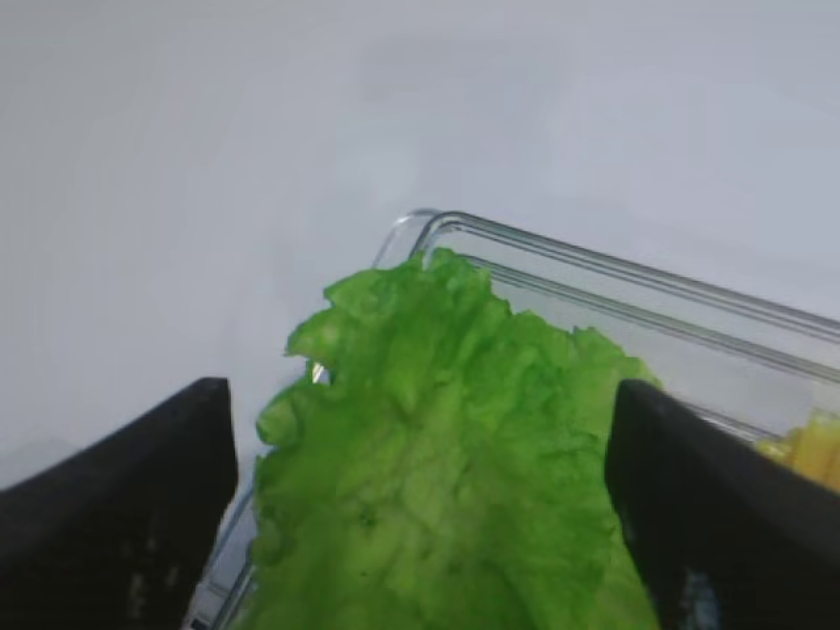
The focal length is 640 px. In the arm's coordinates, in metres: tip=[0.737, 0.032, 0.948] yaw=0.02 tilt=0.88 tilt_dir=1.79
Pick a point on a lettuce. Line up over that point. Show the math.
Lettuce: pixel (433, 492)
Going straight down, the gripper lands at: (462, 479)
Gap right in the image ≈ -0.007 m
Gap up in the image ≈ -0.004 m
Image right, in the arm's axes = (cos(yaw), sin(yaw)) = (cos(0.02), sin(0.02)) = (1.000, 0.020)
Image up, in the arm's axes = (-sin(yaw), cos(yaw)) = (-0.020, 1.000)
Move = gap right · image right + gap up · image up = -0.007 · (1.000, 0.020) + (-0.004) · (-0.020, 1.000) = (-0.007, -0.004) m
Goal = tip + move = (0.737, 0.032) + (-0.007, -0.004) = (0.730, 0.028) m
Distance to move = √((-0.007)² + (-0.004)²) = 0.008 m
Lined up before moving (within 0.02 m)? 0.008 < 0.02, so yes
